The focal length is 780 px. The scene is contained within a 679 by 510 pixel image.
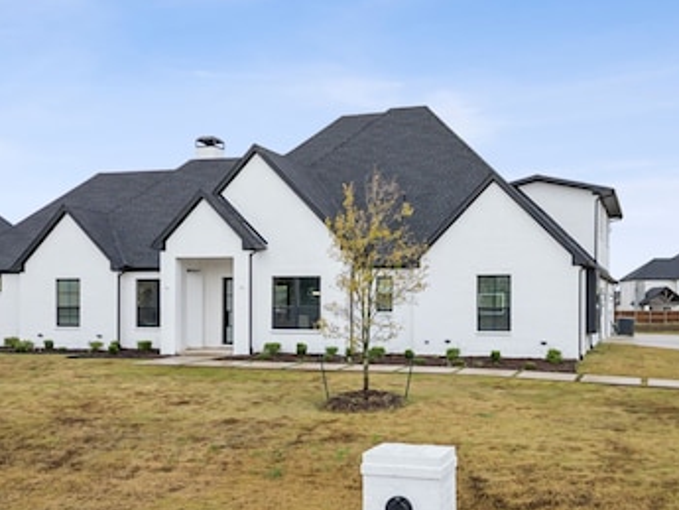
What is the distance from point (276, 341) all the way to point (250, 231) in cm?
383

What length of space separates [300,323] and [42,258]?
10.7 m

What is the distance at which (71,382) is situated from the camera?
2048 centimetres

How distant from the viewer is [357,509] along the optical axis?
10634mm

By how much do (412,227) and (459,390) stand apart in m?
9.33

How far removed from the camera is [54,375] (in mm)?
22083

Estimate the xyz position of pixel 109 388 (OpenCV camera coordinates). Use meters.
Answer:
(-5.73, 3.33, 19.32)

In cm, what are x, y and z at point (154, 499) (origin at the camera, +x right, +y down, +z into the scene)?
(-273, 361, 1138)

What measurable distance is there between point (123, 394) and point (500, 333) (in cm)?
1206

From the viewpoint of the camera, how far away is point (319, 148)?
104 feet

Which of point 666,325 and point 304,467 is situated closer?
point 304,467

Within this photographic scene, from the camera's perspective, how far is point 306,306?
86.5ft

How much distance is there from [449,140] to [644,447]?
724 inches

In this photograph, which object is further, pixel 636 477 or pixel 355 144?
pixel 355 144

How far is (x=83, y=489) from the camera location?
474 inches

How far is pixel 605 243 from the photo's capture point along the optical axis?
35.6 m

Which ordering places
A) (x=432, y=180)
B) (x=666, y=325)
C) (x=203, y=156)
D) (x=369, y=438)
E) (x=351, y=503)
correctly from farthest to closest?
(x=666, y=325)
(x=203, y=156)
(x=432, y=180)
(x=369, y=438)
(x=351, y=503)

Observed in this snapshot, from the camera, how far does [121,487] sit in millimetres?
12003

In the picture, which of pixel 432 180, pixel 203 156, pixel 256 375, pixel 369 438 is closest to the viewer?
pixel 369 438

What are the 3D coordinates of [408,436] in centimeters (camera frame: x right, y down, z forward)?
(125, 329, 1406)

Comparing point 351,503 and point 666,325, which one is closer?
point 351,503

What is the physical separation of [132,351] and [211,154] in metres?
10.5

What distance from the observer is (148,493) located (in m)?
11.7
